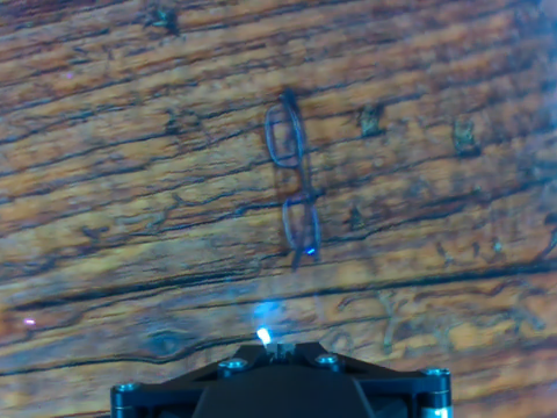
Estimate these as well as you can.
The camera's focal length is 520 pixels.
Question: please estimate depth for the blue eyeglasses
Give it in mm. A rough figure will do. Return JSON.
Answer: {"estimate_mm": 408}

